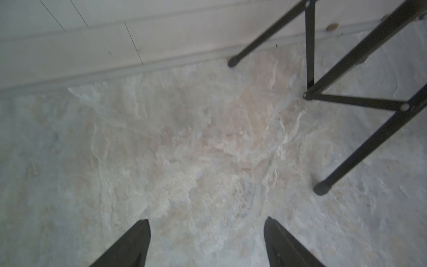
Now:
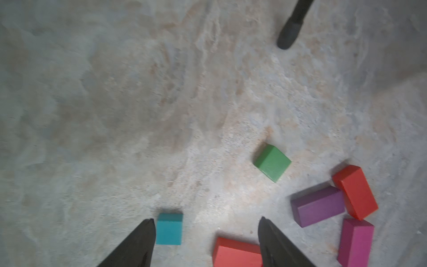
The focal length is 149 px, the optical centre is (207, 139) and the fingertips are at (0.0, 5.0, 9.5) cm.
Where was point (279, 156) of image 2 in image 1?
out of view
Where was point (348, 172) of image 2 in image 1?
out of view
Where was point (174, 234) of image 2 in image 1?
out of view
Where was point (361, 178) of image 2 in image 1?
out of view
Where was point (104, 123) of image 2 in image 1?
[195, 224]
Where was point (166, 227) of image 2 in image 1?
out of view
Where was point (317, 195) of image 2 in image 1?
out of view
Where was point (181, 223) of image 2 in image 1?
out of view
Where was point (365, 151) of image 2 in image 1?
out of view
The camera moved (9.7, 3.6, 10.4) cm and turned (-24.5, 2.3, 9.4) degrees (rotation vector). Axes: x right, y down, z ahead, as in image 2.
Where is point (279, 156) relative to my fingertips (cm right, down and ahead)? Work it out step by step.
Same point in image 1: out of view, so can't triangulate
Depth: about 16.9 cm
Right of the camera = (x - centre x) * depth / focal length = (279 - 207) * 16.9 / 149 = 8.2 cm
Down from the camera = (y - centre y) * depth / focal length = (156 - 139) * 16.9 / 149 = 1.9 cm
From the fingertips = (right, down, depth) - fingertips = (8.2, 1.9, 16.9) - (0.0, 5.0, 9.5) = (8.2, -3.1, 7.4) cm
Would the fingertips close on that exact spot? no
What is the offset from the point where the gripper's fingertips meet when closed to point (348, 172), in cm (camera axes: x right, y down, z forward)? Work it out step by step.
Same point in image 1: out of view, so can't triangulate
Depth: about 18.1 cm
Right of the camera: about 17.2 cm
Down from the camera: about 3.7 cm
From the fingertips = (right, down, depth) - fingertips = (17.2, 3.7, 18.1) - (0.0, 5.0, 9.5) = (17.2, -1.3, 8.6) cm
Would the fingertips close on that exact spot? no
